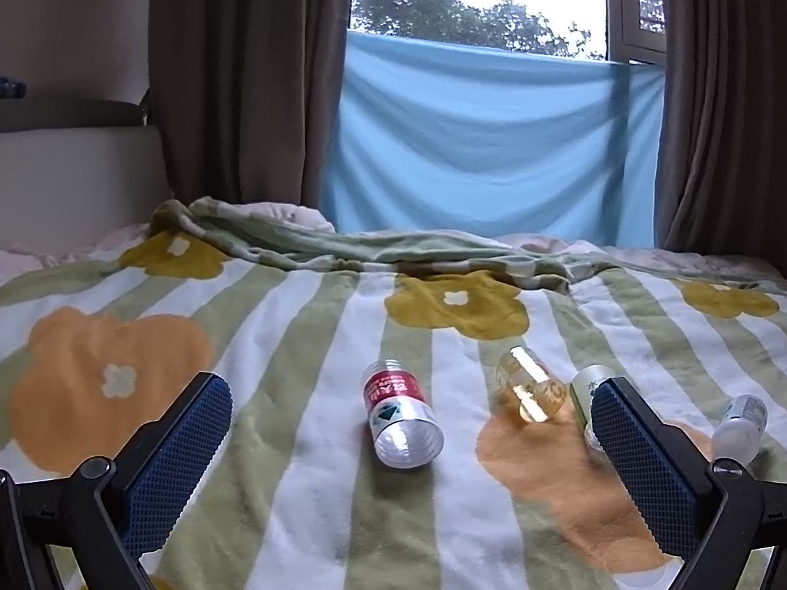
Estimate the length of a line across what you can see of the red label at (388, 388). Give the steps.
Real size: about 5.6 cm
Edge pixels: (363, 392), (417, 384)
Size in pixels = sqrt((417 - 363)^2 + (392 - 384)^2) = 55 px
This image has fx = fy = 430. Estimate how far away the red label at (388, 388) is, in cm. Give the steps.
Distance from the camera = focal length * real size / size in pixels = 430 * 5.6 / 55 = 43.8 cm
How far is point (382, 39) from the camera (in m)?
1.18
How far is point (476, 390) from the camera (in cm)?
50.9
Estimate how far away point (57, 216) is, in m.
0.65
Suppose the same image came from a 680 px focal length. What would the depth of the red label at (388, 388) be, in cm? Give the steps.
Distance from the camera = focal length * real size / size in pixels = 680 * 5.6 / 55 = 69.2 cm
